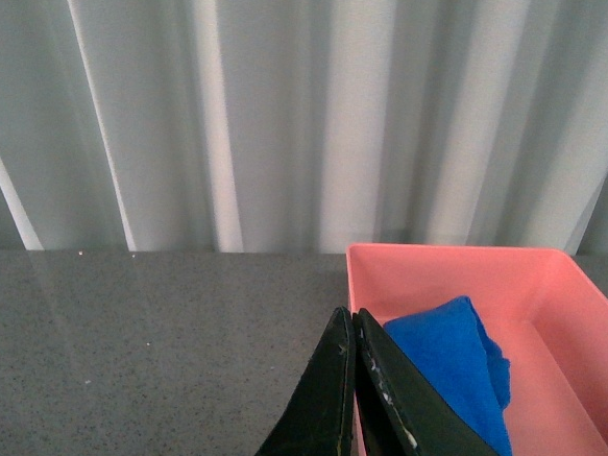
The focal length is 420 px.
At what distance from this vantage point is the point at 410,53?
50.3cm

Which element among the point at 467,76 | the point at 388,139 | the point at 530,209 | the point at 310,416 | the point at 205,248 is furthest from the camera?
the point at 205,248

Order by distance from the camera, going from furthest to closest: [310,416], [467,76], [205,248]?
[205,248]
[467,76]
[310,416]

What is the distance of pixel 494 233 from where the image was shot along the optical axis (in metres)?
0.66

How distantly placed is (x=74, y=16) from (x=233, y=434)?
0.47 meters

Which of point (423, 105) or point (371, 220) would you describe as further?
point (371, 220)

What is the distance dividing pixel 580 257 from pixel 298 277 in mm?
431

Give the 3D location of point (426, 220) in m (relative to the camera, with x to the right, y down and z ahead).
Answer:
(0.184, -0.011, 0.625)

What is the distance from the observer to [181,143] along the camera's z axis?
1.941 ft

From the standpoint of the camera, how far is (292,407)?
67 mm

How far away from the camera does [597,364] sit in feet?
1.29

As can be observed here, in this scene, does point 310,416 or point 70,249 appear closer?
point 310,416

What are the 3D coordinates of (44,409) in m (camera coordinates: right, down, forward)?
(-0.253, 0.177, 0.403)

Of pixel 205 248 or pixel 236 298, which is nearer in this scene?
pixel 236 298

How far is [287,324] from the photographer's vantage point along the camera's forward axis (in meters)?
0.51

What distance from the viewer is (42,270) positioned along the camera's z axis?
0.59 meters

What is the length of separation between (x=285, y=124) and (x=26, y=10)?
337mm

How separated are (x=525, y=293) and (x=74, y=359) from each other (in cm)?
52.2

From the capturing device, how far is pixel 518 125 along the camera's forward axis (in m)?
0.55

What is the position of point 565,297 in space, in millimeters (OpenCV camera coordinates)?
(283, 76, 445)

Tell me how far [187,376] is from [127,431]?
0.245 ft

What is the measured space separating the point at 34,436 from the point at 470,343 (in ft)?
1.33

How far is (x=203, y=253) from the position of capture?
63.9 centimetres
